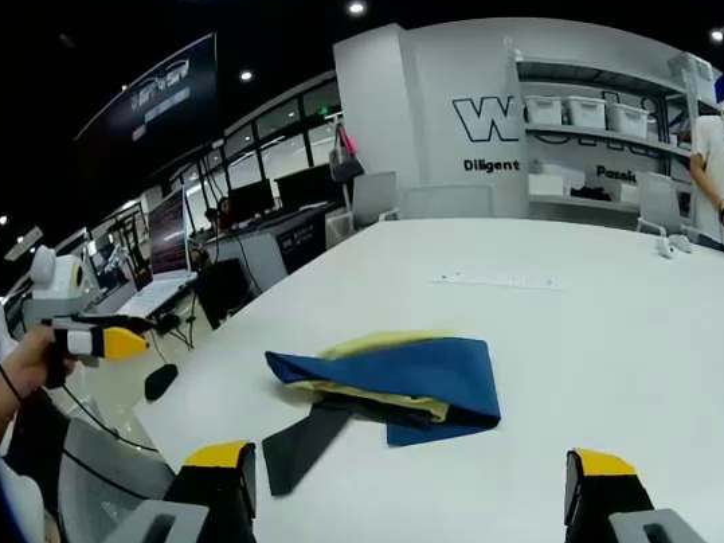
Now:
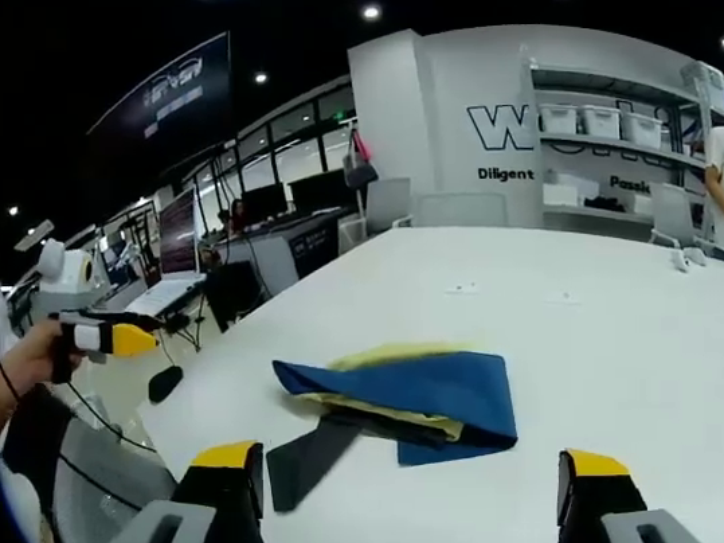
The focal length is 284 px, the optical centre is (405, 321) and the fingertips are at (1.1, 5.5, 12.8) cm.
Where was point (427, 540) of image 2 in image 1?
[418, 518]
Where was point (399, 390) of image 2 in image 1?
[387, 375]
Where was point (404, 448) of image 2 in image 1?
[393, 430]
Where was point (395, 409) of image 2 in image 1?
[383, 393]
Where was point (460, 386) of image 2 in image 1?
[444, 369]
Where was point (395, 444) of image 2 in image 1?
[384, 426]
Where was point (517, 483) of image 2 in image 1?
[504, 462]
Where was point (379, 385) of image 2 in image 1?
[367, 371]
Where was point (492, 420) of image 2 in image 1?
[476, 400]
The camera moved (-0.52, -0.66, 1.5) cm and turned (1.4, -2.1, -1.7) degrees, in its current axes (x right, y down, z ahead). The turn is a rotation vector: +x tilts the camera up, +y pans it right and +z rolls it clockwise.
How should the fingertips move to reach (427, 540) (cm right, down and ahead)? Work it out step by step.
In image 1: (418, 518)
Lens distortion: too large to triangulate
Depth by eye: about 18.6 cm
Right of the camera: about 1.9 cm
Down from the camera: about 18.5 cm
Offset = (right, down, depth) - fingertips = (1.9, 18.5, 18.6) - (1.1, 5.5, 12.8) = (0.8, 13.0, 5.8) cm
Between the fingers? no
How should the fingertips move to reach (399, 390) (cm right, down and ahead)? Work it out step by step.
In image 1: (387, 375)
Lens distortion: small
Without the rotation = (387, 375) rotated by (-1.4, 2.1, 1.7) degrees = (396, 382)
Shift in y = 382 - 390 = -8 px, too small to triangulate
Depth by eye: about 30.6 cm
Right of the camera: about -0.7 cm
Down from the camera: about 7.6 cm
Offset = (right, down, depth) - fingertips = (-0.7, 7.6, 30.6) - (1.1, 5.5, 12.8) = (-1.8, 2.1, 17.8) cm
Between the fingers? no
